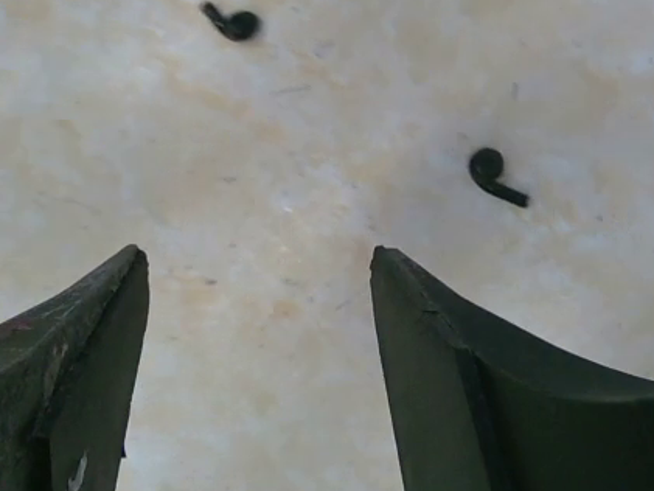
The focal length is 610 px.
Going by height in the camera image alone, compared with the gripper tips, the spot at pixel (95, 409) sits lower.
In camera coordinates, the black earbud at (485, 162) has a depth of 27.4 cm.
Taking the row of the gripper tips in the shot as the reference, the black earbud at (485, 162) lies above it.
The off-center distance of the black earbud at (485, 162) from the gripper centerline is 9.7 cm to the right.
